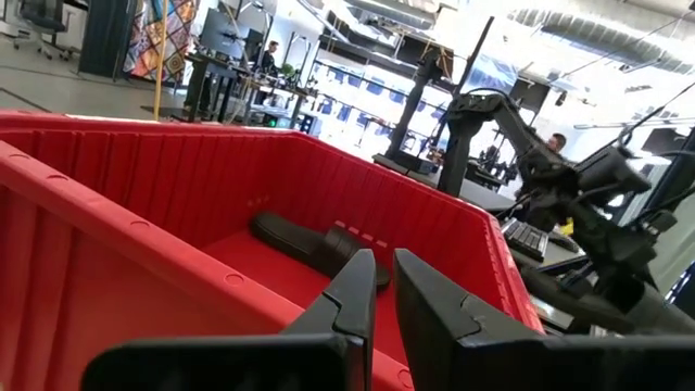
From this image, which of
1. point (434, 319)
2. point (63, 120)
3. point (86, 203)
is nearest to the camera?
point (434, 319)

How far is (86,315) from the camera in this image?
232 mm

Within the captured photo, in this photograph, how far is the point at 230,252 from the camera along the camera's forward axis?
0.588 m

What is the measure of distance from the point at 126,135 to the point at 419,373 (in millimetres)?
385

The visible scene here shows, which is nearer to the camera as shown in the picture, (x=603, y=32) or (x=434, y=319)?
(x=434, y=319)

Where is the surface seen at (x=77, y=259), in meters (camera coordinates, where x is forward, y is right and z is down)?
(0.225, -0.176, 0.039)

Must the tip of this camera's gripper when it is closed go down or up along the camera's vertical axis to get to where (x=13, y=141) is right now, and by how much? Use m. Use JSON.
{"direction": "up", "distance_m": 0.064}

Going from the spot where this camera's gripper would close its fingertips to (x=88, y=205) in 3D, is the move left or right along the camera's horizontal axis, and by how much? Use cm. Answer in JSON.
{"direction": "left", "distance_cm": 15.6}

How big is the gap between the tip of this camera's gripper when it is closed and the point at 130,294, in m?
0.181

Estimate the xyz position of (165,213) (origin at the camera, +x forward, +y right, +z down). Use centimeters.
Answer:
(44.9, -23.7, 1.8)

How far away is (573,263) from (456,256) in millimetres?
274

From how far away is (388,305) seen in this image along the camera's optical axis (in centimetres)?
61.1

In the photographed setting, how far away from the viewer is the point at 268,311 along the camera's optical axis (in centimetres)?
16.7

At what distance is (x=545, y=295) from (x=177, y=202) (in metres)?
0.585

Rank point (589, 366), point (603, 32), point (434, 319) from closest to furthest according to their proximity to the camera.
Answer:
point (589, 366), point (434, 319), point (603, 32)

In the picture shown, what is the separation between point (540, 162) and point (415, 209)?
230 millimetres

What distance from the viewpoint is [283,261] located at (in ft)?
2.054

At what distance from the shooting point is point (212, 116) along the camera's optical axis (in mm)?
4972

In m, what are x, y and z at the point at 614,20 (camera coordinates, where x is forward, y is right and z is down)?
(3.588, 2.722, -1.849)

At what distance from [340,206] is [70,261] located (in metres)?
0.520

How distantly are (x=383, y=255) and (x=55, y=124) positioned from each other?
0.553m

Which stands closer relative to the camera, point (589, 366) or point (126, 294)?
point (589, 366)

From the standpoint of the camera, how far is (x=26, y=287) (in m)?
0.247

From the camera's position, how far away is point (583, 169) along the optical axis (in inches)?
20.97

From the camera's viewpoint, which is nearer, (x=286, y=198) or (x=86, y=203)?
(x=86, y=203)

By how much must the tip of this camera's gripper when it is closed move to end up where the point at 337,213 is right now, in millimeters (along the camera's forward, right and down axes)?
(615, -37, 10)

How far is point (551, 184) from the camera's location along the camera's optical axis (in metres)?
0.560
